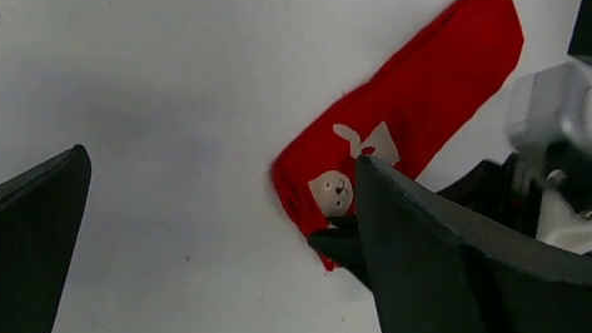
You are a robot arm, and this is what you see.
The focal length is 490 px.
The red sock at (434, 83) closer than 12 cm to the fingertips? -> no
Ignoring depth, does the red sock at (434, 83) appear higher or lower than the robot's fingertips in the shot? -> higher
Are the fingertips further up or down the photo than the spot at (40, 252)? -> up
